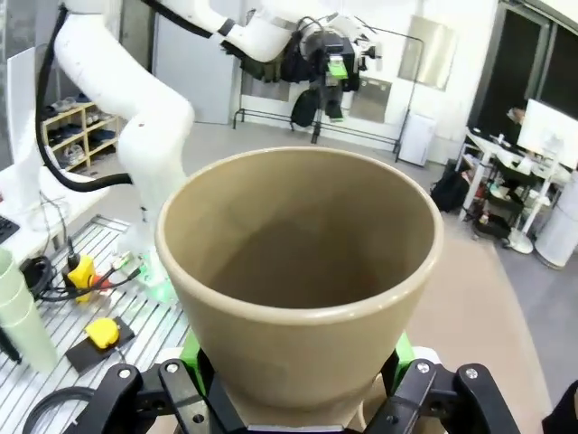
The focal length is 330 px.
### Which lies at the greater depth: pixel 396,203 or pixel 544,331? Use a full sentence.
From the camera's viewpoint, the farther of pixel 396,203 and pixel 544,331 is pixel 544,331.

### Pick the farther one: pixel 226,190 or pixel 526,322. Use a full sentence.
Of the two, pixel 226,190 and pixel 526,322, the farther is pixel 526,322.

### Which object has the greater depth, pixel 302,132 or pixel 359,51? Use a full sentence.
Of pixel 302,132 and pixel 359,51, the one sitting further away is pixel 302,132.

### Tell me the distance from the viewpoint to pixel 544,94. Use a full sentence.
The distance from the camera to pixel 544,94 is 3.02m.

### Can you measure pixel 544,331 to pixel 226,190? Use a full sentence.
Between pixel 544,331 and pixel 226,190, the distance is 2.42m.

